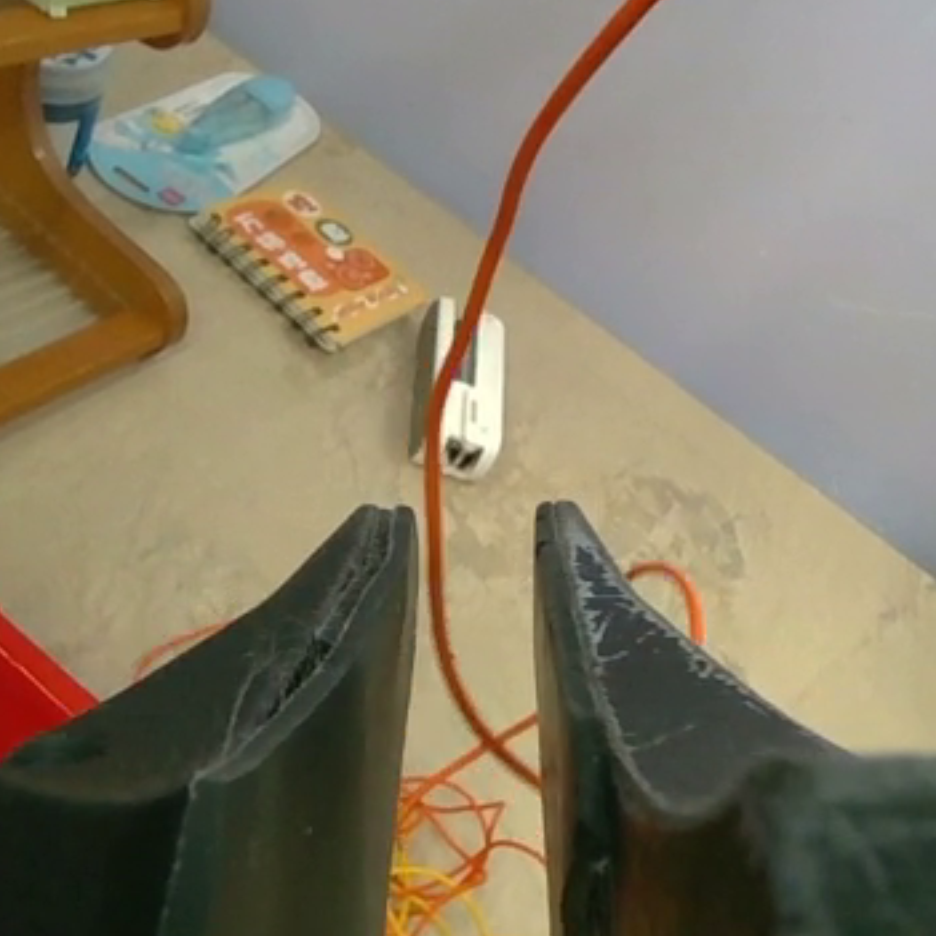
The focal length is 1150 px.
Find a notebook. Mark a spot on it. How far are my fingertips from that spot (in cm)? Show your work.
Where the fingertips would meet: at (471, 530), depth ≈ 14.8 cm
Notebook: at (292, 246), depth ≈ 59.8 cm
Ahead = object depth - fingertip depth = 59.8 - 14.8 = 45.0 cm
Right of the fingertips ≈ -11.7 cm
Down from the fingertips ≈ -7.2 cm
Total distance = sqrt(ahead^2 + right^2 + down^2) = sqrt(45.0^2 + (-11.7)^2 + (-7.2)^2) = 47.1 cm
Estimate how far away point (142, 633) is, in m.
0.42
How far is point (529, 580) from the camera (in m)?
0.53
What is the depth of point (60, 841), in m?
0.04
